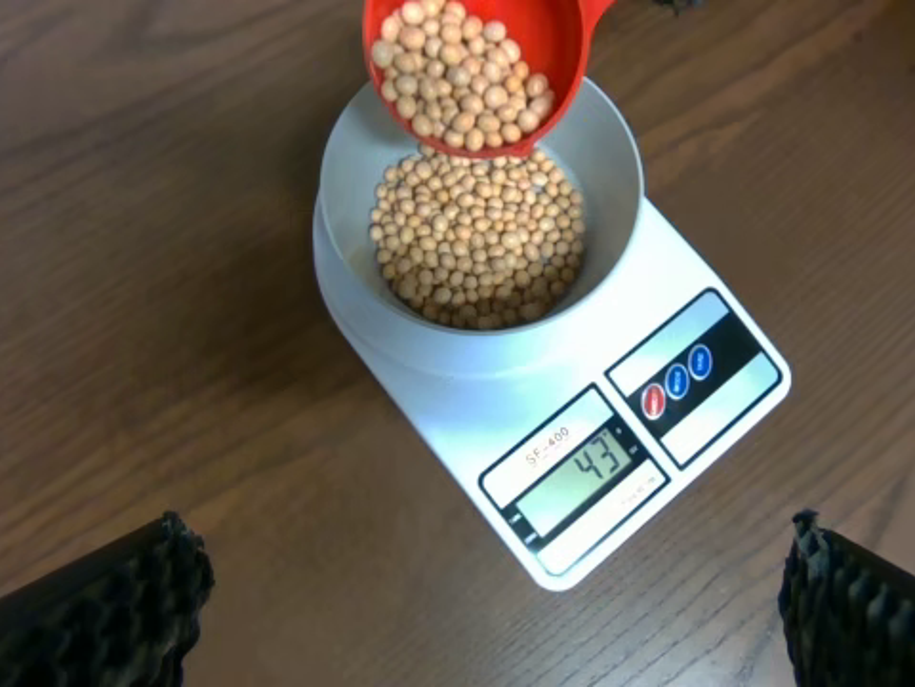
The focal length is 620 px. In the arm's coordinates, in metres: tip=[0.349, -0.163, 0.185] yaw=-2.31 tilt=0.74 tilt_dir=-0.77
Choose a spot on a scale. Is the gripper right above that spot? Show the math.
Scale: at (574, 411)
Spot straight below the gripper: (484, 537)
Gap right in the image ≈ 0.038 m
Gap up in the image ≈ 0.053 m
Image right, in the arm's axes = (cos(yaw), sin(yaw)) = (cos(-2.31), sin(-2.31)) = (-0.674, -0.739)
Image up, in the arm's axes = (-sin(yaw), cos(yaw)) = (0.739, -0.674)
Move = gap right * image right + gap up * image up = 0.038 * (-0.674, -0.739) + 0.053 * (0.739, -0.674) = (0.014, -0.064) m
Target = tip + move = (0.349, -0.163) + (0.014, -0.064) = (0.363, -0.227) m
Length of the move = sqrt(0.014^2 + (-0.064)^2) = 0.066 m
Lined up (within 0.02 m)? 0.066 >= 0.02, so no
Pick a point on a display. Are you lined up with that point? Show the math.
Display: at (599, 460)
Spot straight below the gripper: (484, 537)
Gap right in the image ≈ 0.049 m
Gap up in the image ≈ 0.032 m
Image right, in the arm's axes = (cos(yaw), sin(yaw)) = (cos(-2.31), sin(-2.31)) = (-0.674, -0.739)
Image up, in the arm's axes = (-sin(yaw), cos(yaw)) = (0.739, -0.674)
Move = gap right * image right + gap up * image up = 0.049 * (-0.674, -0.739) + 0.032 * (0.739, -0.674) = (-0.009, -0.058) m
Target = tip + move = (0.349, -0.163) + (-0.009, -0.058) = (0.340, -0.221) m
Length of the move = sqrt((-0.009)^2 + (-0.058)^2) = 0.059 m
Lined up (within 0.02 m)? 0.059 >= 0.02, so no
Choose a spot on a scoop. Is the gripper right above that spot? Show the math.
Scoop: at (548, 50)
Spot straight below the gripper: (484, 537)
Gap right in the image ≈ 0.014 m
Gap up in the image ≈ 0.136 m
Image right, in the arm's axes = (cos(yaw), sin(yaw)) = (cos(-2.31), sin(-2.31)) = (-0.674, -0.739)
Image up, in the arm's axes = (-sin(yaw), cos(yaw)) = (0.739, -0.674)
Move = gap right * image right + gap up * image up = 0.014 * (-0.674, -0.739) + 0.136 * (0.739, -0.674) = (0.091, -0.102) m
Target = tip + move = (0.349, -0.163) + (0.091, -0.102) = (0.440, -0.265) m
Length of the move = sqrt(0.091^2 + (-0.102)^2) = 0.137 m
Lined up (within 0.02 m)? 0.137 >= 0.02, so no
